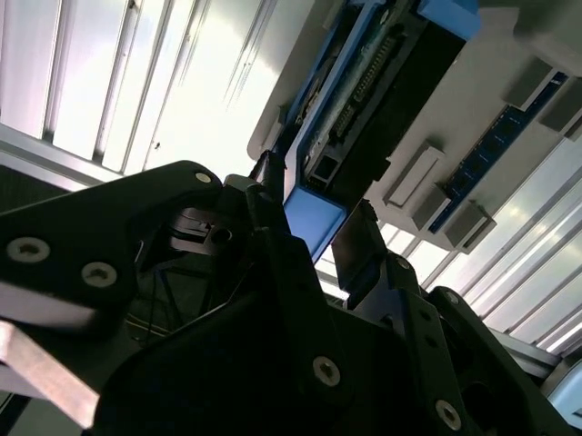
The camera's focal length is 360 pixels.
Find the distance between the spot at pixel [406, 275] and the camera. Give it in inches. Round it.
4 inches.

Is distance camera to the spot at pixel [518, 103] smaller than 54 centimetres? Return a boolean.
True

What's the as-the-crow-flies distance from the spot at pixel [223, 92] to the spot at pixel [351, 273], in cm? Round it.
19 centimetres.

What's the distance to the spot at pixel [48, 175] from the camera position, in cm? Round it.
30 centimetres.

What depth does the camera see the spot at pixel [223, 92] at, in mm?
265 millimetres.

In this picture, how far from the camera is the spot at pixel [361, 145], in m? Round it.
0.12 metres.

